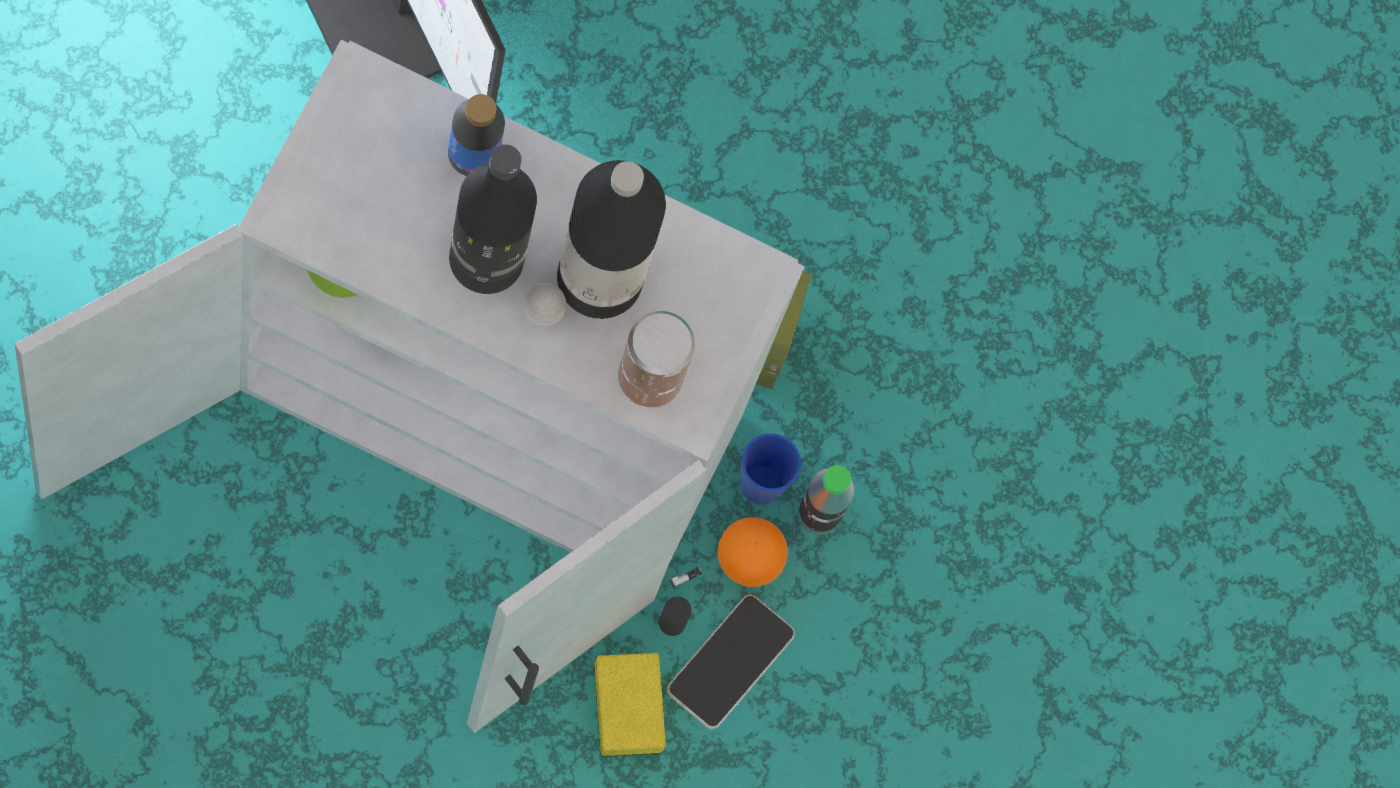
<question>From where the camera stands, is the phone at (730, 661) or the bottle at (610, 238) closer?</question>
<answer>The bottle, by the look of it.</answer>
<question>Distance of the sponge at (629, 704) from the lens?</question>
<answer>Roughly 4.86 m from the viewpoint.</answer>
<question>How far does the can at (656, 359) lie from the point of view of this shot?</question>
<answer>Its depth is about 4.31 m.</answer>
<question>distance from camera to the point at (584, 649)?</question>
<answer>It's about 4.89 m away.</answer>
